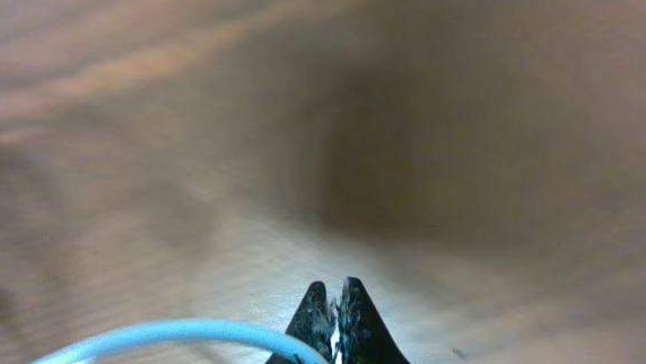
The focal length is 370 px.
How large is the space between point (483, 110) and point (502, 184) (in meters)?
0.03

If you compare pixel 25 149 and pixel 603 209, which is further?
pixel 25 149

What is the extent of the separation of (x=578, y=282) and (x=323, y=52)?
14.7cm

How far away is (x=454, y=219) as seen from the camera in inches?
6.13

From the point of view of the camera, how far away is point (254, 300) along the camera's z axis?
6.45 inches

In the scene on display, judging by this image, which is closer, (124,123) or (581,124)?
(581,124)

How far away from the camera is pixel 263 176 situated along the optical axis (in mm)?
166

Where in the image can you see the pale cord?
(173, 338)

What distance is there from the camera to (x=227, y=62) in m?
0.17

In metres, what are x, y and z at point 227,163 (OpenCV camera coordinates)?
(-0.044, -0.008, 0.169)

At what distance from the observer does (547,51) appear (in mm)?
155

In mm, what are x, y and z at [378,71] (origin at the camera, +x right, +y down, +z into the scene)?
(25, -49, 163)

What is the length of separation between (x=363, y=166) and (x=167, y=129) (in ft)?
0.30

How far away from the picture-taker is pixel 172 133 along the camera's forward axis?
17.2 cm

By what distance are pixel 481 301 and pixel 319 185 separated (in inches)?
3.35

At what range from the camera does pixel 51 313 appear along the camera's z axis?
175mm

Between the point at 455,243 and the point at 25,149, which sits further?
the point at 25,149

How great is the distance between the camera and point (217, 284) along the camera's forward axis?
0.545 feet
